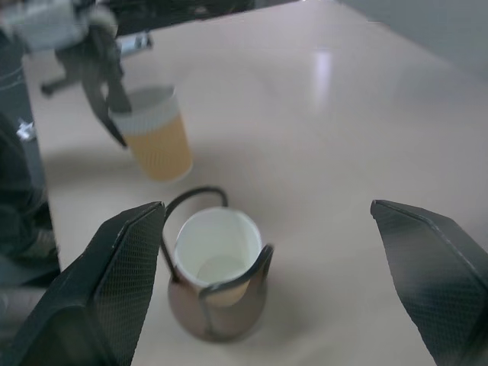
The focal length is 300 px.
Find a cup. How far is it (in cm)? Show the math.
Position in the image: (153, 129)
Endpoints: (126, 142), (184, 127)
Span in the image = √((184 - 126)² + (142 - 127)²) = 60 px
Physical span ≈ 6.3 cm
Depth = focal length · physical span / span in the image = 300 · 6.3 / 60 = 31.5 cm
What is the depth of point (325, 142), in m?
0.457
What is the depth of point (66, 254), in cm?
34.4
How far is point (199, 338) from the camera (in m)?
0.283
